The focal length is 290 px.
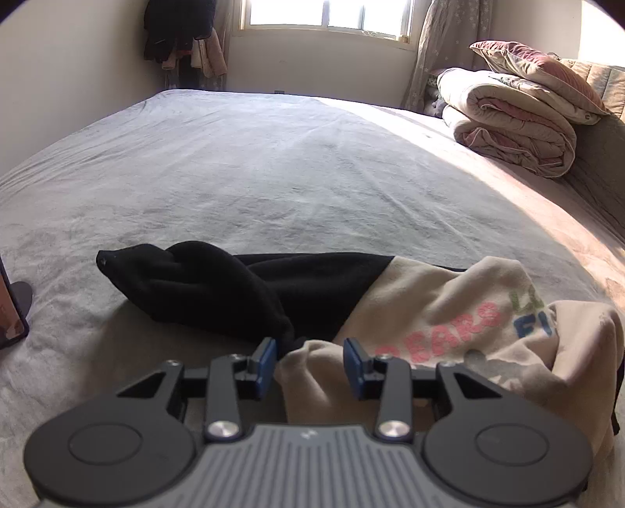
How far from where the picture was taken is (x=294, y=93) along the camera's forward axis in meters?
2.094

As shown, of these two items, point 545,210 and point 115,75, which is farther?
point 115,75

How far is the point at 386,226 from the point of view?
36.3 centimetres

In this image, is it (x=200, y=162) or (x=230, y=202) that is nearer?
(x=230, y=202)

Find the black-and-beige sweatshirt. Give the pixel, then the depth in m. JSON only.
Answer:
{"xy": [449, 313], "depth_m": 0.227}

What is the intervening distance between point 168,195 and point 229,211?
0.373 feet

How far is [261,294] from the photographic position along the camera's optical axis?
0.646 ft

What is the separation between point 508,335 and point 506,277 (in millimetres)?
58

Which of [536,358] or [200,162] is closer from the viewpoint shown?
[536,358]

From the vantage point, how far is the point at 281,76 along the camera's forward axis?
6.575ft

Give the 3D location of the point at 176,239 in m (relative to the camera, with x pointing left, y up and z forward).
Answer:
(0.150, 0.042, 0.310)

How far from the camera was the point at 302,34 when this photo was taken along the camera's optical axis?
176.0cm

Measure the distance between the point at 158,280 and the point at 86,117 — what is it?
6.517 feet

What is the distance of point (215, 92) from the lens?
4.090 feet

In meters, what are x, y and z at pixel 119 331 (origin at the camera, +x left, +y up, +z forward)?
(0.159, -0.047, 0.209)

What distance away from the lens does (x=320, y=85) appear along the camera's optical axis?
2029 millimetres

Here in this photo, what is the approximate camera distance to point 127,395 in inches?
2.85

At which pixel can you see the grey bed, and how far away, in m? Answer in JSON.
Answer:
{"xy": [274, 168], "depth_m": 0.478}

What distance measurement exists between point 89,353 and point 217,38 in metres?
2.508
